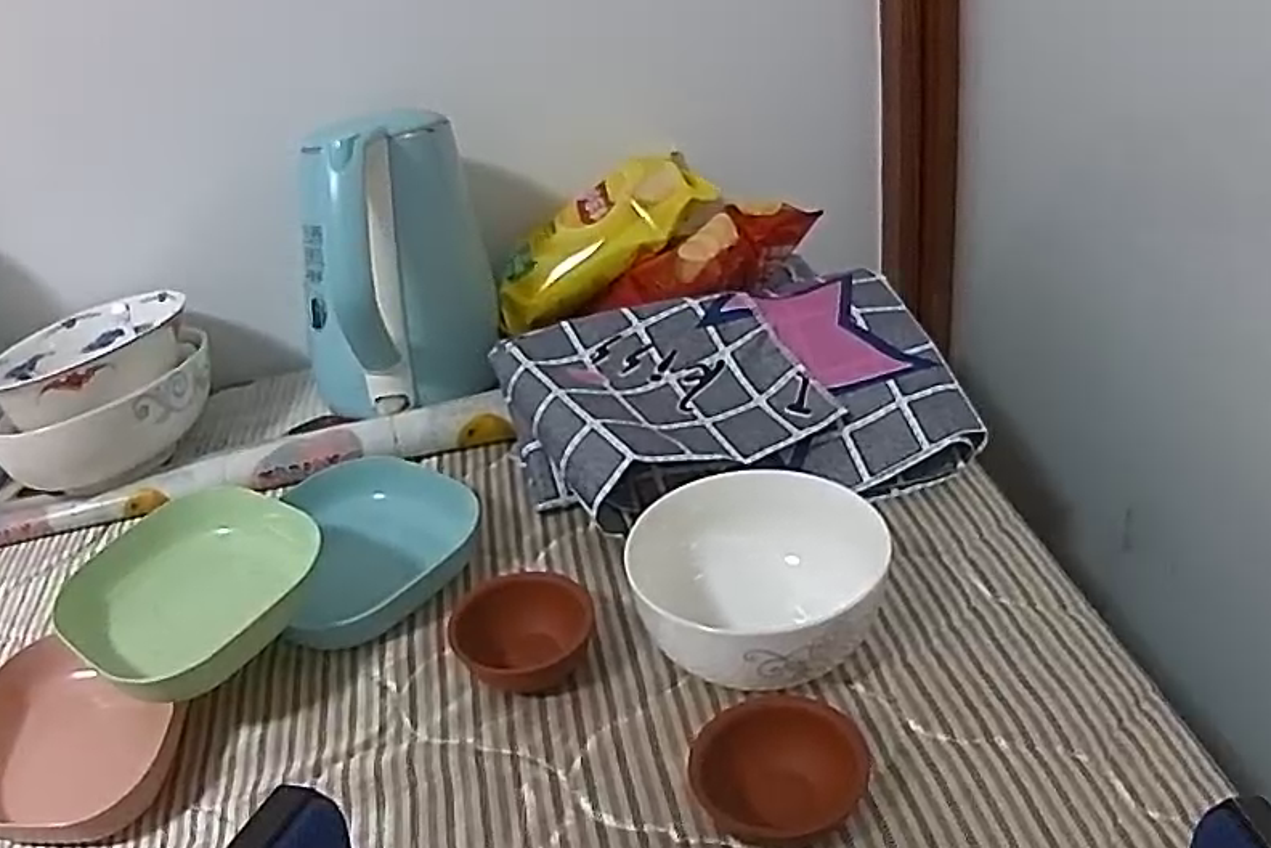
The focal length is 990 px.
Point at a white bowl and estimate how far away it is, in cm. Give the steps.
Location: (755, 575)
Endpoints: (628, 579), (883, 579)
Apparent size = 883 - 628 = 255 px
True size ≈ 11.8 cm
Distance from the camera = focal length * true size / apparent size = 990 * 11.8 / 255 = 45.8 cm
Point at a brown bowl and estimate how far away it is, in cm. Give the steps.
Location: (782, 771)
Endpoints: (694, 741), (860, 796)
Apparent size = sqrt((860 - 694)^2 + (796 - 741)^2) = 175 px
True size ≈ 7.1 cm
Distance from the camera = focal length * true size / apparent size = 990 * 7.1 / 175 = 40.2 cm
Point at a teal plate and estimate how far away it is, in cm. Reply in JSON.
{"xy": [398, 525], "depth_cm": 55.5}
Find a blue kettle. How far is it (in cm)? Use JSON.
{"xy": [398, 272], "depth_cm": 60.3}
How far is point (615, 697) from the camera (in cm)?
45.3
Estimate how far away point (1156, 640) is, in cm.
65.8
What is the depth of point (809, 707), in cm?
40.6
